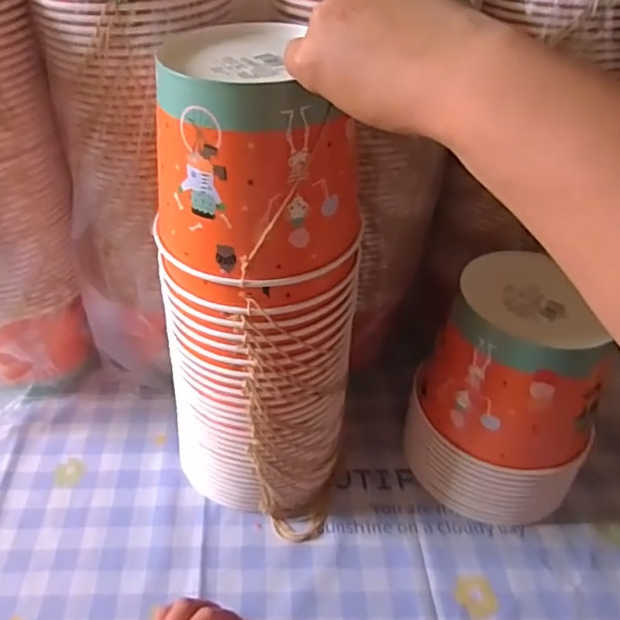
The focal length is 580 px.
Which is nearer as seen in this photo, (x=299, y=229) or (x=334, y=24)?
(x=334, y=24)

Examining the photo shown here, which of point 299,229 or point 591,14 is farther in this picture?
point 591,14

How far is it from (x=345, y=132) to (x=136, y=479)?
0.420 m

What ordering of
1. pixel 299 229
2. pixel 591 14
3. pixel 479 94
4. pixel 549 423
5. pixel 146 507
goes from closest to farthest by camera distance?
1. pixel 479 94
2. pixel 299 229
3. pixel 591 14
4. pixel 549 423
5. pixel 146 507

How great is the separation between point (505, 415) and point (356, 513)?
0.593ft

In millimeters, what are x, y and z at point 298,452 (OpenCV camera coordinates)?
(-13, 124, 532)

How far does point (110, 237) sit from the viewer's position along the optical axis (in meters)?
0.532

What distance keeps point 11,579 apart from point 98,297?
266mm

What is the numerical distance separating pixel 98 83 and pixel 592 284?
1.270ft

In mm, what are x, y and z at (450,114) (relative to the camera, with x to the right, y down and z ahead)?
(58, -83, 246)

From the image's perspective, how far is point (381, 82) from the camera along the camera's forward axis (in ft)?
0.857

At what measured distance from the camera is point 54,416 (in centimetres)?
65.5

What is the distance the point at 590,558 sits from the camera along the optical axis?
1.895ft

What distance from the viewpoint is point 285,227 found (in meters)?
0.380

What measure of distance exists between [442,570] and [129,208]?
1.414 ft

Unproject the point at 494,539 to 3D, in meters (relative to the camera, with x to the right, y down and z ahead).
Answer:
(0.171, 0.213, 0.587)

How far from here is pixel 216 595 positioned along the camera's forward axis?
1.714 feet

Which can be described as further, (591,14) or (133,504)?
(133,504)

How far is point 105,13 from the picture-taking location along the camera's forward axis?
403 mm

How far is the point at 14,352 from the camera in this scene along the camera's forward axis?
1.997 feet

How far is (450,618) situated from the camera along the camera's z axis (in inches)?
20.74

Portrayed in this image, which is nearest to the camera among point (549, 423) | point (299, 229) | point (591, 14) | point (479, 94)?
point (479, 94)

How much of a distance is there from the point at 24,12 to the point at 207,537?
1.609 ft
